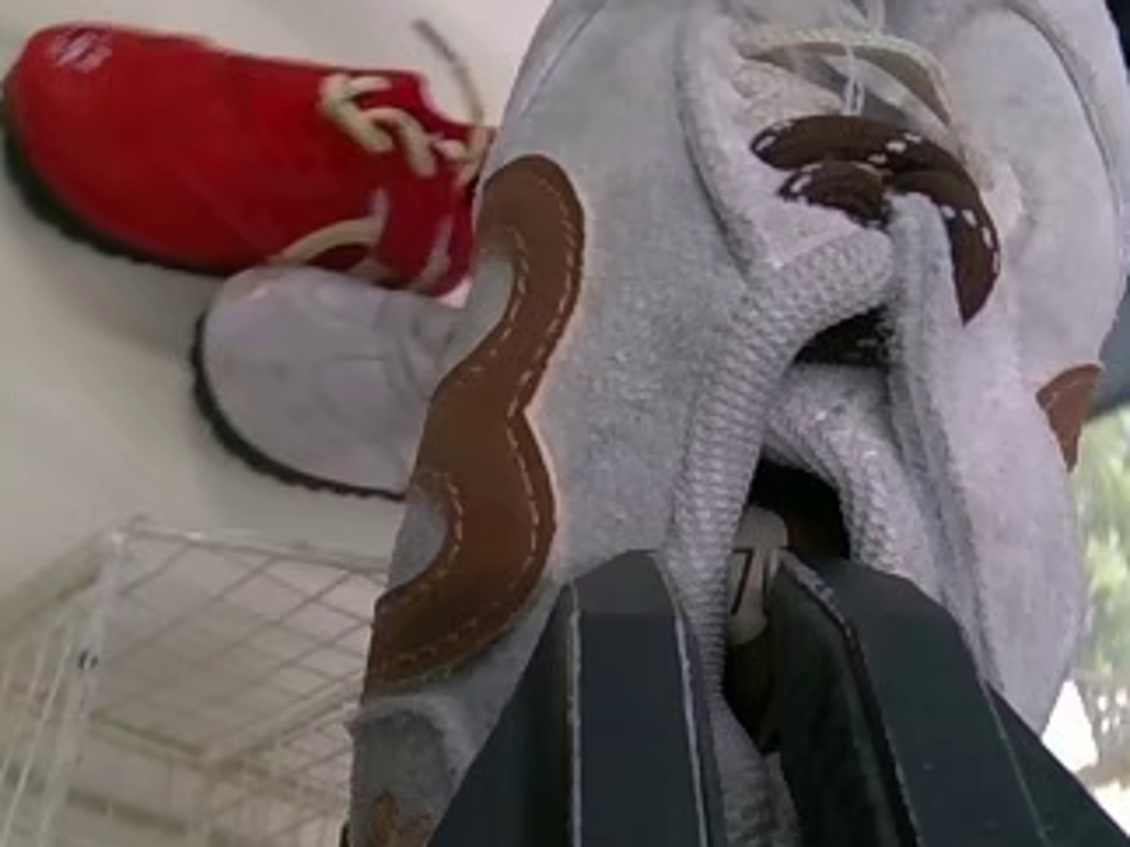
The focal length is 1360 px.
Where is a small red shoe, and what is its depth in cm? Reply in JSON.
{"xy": [169, 152], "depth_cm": 37.3}
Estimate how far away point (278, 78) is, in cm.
39.0
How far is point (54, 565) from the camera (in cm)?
32.0
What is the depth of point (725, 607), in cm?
10.0
